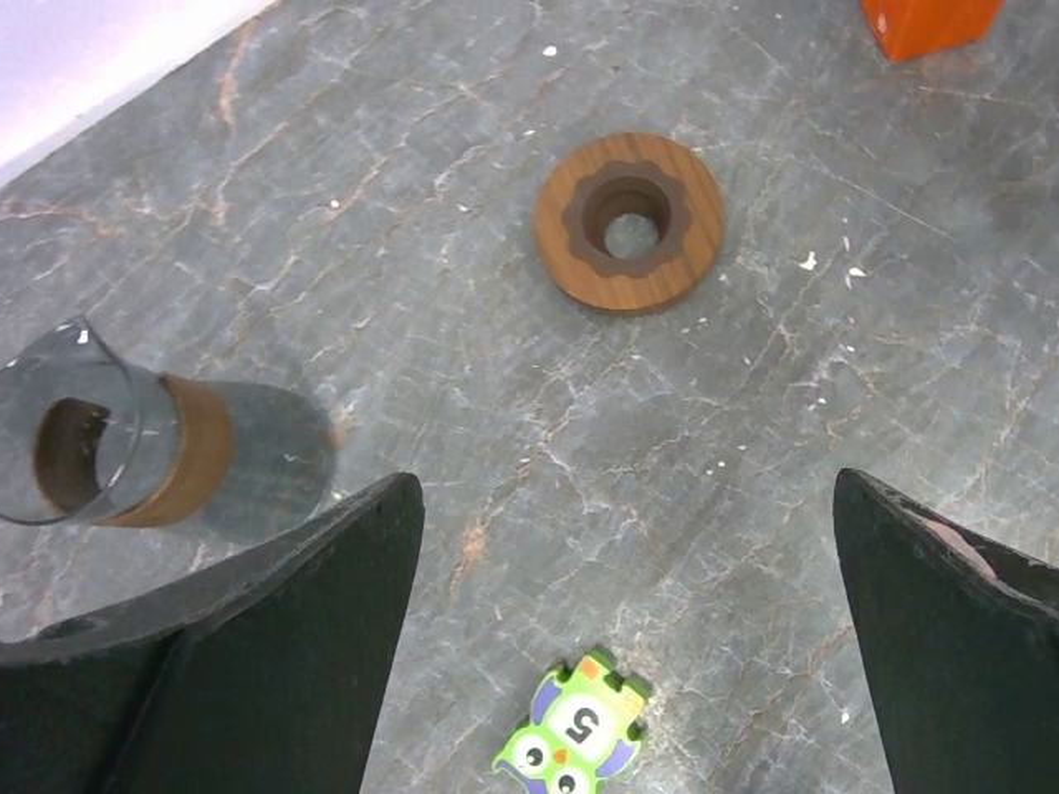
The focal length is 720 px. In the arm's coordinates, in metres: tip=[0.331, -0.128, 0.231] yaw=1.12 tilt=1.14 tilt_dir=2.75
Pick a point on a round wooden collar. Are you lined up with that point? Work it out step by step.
Round wooden collar: at (629, 174)
Going straight down, the gripper lands at: (685, 544)
Error right in the image ≈ -0.021 m
Error up in the image ≈ 0.189 m
Image right, in the arm's axes = (cos(yaw), sin(yaw)) = (cos(1.12), sin(1.12)) = (0.436, 0.900)
Image up, in the arm's axes = (-sin(yaw), cos(yaw)) = (-0.900, 0.436)
Move = error right · image right + error up · image up = -0.021 · (0.436, 0.900) + 0.189 · (-0.900, 0.436) = (-0.179, 0.064) m
Target = tip + move = (0.331, -0.128) + (-0.179, 0.064) = (0.152, -0.064) m
Length of the move = √((-0.179)² + 0.064²) = 0.190 m
Lined up (within 0.02 m)? 0.190 ≥ 0.02, so no
